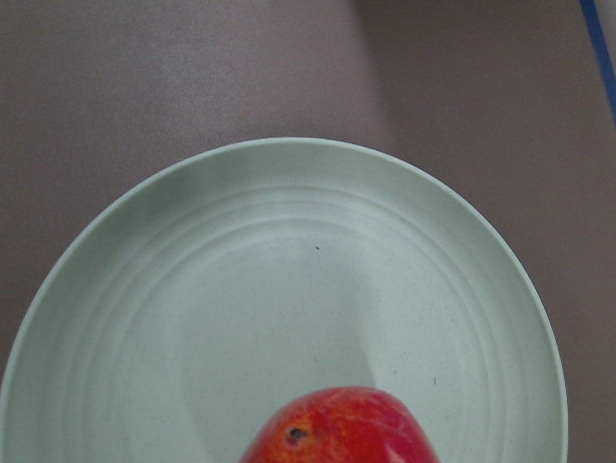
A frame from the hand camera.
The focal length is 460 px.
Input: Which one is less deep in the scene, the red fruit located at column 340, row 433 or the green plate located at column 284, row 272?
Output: The red fruit
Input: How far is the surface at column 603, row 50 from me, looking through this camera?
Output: 28.2 cm
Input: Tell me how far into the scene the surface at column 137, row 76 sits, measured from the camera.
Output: 22.4 cm
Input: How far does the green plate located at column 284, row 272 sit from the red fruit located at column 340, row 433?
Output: 7.2 cm
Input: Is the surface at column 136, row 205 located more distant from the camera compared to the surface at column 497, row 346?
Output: No
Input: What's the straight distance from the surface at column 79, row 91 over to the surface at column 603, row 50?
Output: 29.9 cm
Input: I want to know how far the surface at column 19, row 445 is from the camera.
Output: 16.6 cm
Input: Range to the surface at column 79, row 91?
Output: 21.8 cm
